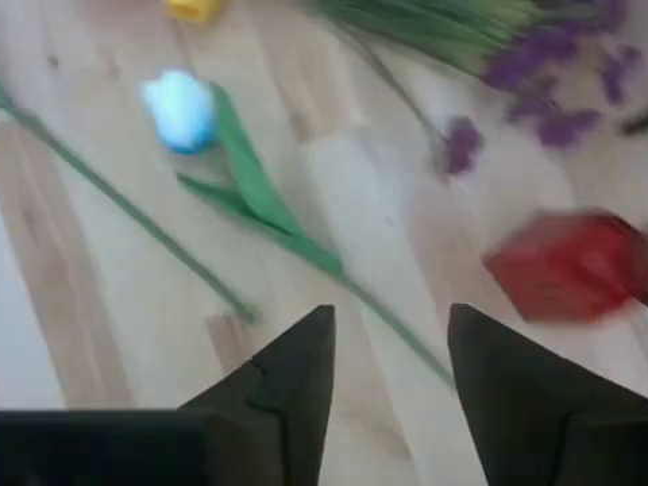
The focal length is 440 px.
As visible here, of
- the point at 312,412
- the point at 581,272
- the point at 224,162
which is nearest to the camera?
the point at 312,412

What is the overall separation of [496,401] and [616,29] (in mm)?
271

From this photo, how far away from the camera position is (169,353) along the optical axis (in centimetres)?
26.3

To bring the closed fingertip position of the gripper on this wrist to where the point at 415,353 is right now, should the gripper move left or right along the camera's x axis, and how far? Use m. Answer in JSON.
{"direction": "right", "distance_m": 0.038}

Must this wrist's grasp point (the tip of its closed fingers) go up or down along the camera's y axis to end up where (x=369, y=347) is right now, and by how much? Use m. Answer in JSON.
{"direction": "down", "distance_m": 0.044}

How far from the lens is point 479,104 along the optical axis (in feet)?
0.89

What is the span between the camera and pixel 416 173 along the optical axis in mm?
269

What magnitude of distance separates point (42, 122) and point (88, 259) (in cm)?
8.7

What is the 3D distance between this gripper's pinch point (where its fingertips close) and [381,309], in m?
0.16

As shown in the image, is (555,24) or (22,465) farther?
(555,24)

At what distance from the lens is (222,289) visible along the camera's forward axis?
265 mm

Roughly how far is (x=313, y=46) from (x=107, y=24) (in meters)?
0.13

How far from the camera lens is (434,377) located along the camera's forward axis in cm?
26.2

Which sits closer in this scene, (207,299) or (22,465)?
(22,465)

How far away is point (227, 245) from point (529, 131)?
20.1cm

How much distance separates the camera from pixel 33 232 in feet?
0.87

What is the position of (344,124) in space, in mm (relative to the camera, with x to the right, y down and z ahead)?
(13, -73, 270)

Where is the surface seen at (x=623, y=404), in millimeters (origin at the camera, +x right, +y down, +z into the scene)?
(41, 22, 57)

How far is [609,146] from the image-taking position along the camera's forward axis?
270 mm

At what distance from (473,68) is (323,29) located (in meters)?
0.10

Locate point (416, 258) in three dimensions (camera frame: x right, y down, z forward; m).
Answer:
(0.057, 0.010, 0.266)

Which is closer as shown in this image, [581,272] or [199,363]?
[581,272]

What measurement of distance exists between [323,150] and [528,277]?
139 mm

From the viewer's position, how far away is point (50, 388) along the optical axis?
0.858ft

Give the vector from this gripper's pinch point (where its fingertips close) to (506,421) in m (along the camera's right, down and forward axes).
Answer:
(0.014, 0.012, -0.035)

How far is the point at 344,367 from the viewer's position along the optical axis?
263 mm

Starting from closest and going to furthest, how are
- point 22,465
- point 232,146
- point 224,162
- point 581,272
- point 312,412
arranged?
point 22,465, point 312,412, point 581,272, point 232,146, point 224,162
